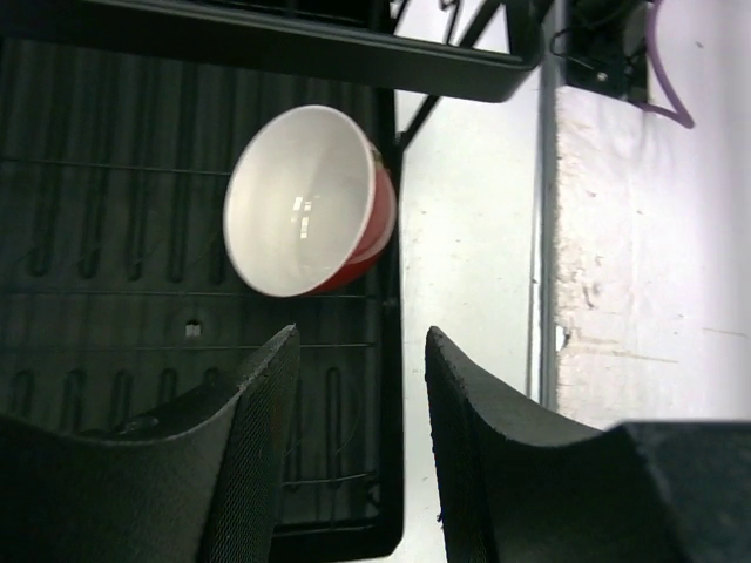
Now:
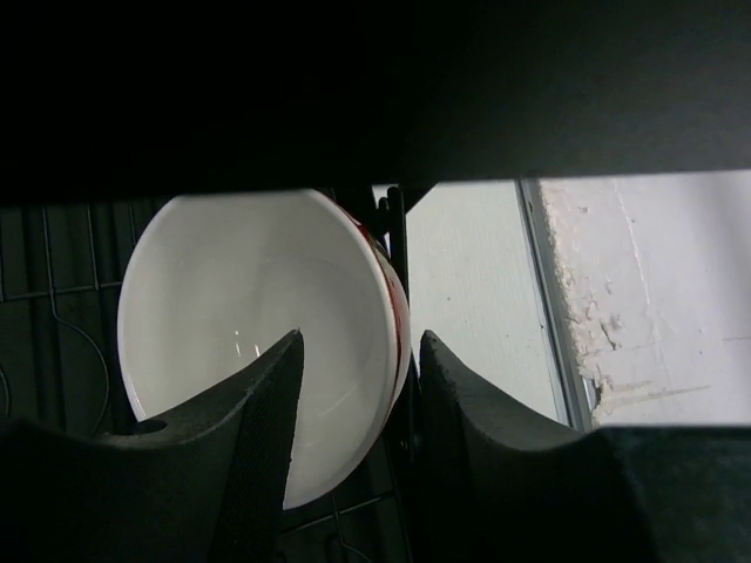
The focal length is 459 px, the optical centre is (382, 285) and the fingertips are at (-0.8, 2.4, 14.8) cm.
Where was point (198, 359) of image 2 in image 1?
[273, 233]
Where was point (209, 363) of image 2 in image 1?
[280, 236]
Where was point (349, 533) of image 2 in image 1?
[343, 367]
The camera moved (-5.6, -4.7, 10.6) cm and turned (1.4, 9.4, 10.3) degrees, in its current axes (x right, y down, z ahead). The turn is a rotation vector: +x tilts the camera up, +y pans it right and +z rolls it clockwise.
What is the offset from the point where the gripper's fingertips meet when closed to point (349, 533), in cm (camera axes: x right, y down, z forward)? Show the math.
Match in image 1: (343, 367)
Lens distortion: small
Without the rotation = (343, 367) rotated by (-1.4, -9.4, -10.3) degrees = (282, 394)
Disparity in y = 394 − 533 = -139 px
Pixels from centre = 394 − 285 = 109 px
Depth = (focal length × move down − pixels from centre × move ahead) / disparity = (459 × (-4.7) − 109 × 10.6) / (-139) = (-2157.3 − 1155.4) / (-139) = -3312.7 / (-139) = 23.8 cm
Right of the camera = (x − centre x) × depth / focal length = (349 − 382) × 23.8 / 459 = -1.7 cm
Down from the camera = (y − centre y) × depth / focal length = (533 − 285) × 23.8 / 459 = 12.9 cm
Offset = (right, down, depth) − fingertips = (-1.7, 12.9, 23.8) − (-0.8, 2.4, 14.8) = (-0.9, 10.5, 9.0) cm
Between the fingers? no
